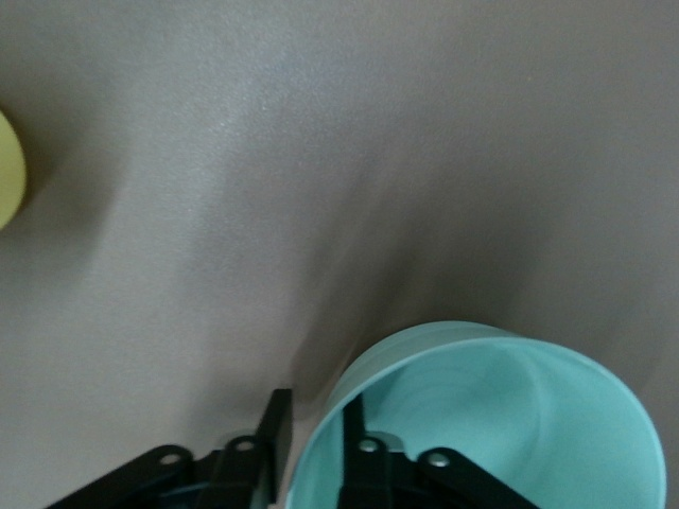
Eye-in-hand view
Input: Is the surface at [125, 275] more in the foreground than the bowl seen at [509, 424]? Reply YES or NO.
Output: YES
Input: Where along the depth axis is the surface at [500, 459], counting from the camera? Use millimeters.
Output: 173 millimeters from the camera.
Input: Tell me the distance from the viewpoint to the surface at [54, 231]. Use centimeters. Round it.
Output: Somewhere near 14 centimeters.
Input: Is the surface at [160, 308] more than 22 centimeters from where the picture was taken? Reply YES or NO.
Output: NO
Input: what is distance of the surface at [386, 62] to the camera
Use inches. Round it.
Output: 5 inches, roughly.
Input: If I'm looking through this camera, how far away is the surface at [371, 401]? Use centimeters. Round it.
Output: That's 16 centimeters.
